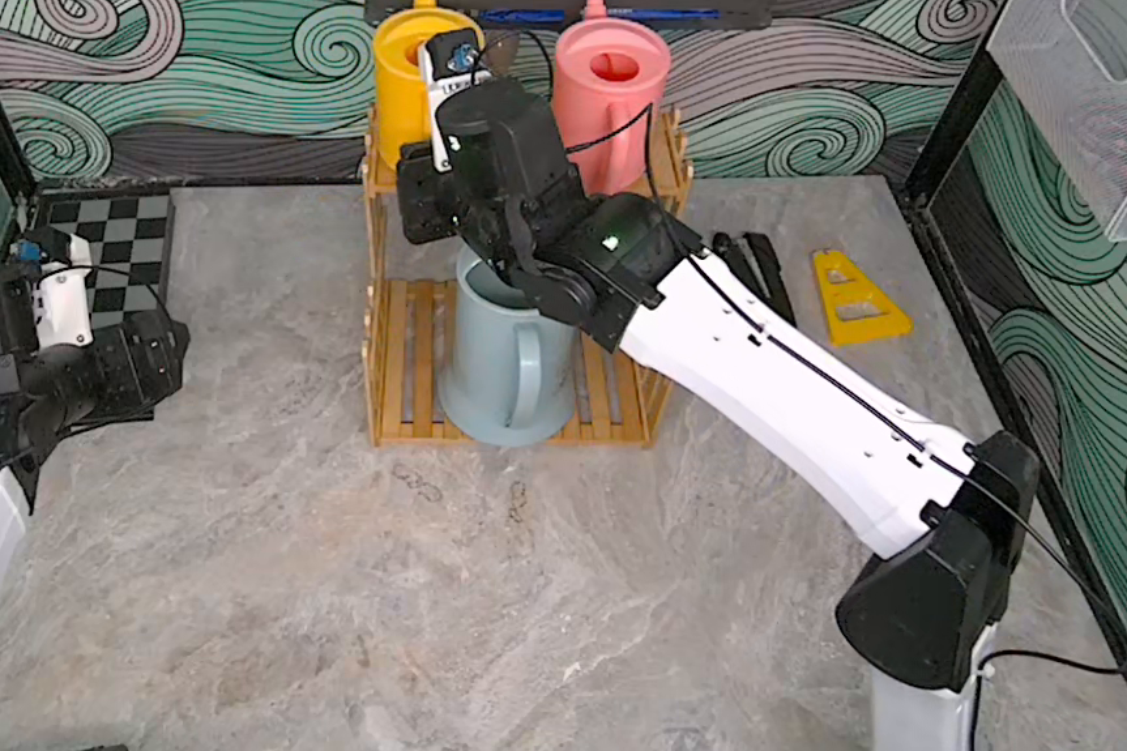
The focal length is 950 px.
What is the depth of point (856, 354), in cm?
107.6
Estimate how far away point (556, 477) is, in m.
0.969
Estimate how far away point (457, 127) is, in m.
0.550
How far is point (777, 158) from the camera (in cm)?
125.9
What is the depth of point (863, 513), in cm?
48.7
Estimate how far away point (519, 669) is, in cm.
84.7
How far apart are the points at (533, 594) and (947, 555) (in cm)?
49.9
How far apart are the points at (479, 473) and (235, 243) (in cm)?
43.3
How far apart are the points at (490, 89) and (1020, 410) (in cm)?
84.3
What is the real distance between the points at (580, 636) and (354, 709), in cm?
21.2
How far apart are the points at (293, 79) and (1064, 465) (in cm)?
96.4
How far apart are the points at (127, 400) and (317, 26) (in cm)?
55.5
